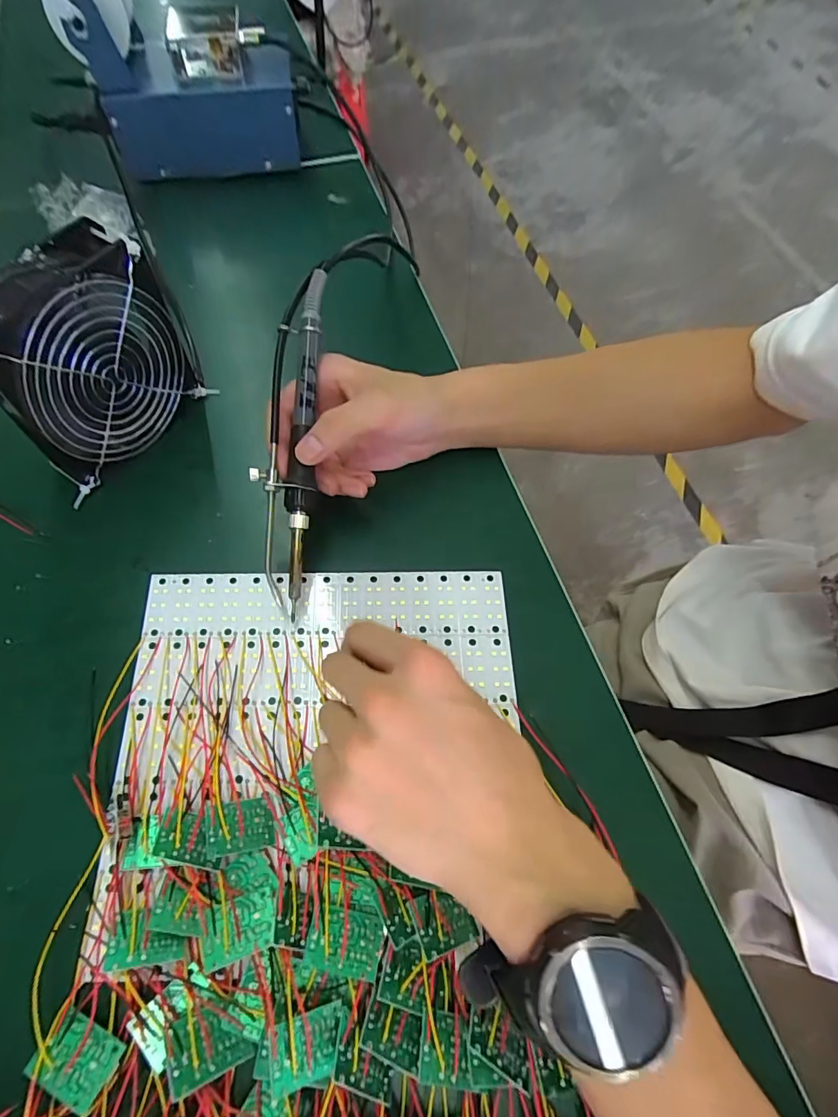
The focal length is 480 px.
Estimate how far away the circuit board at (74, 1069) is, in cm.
22.0
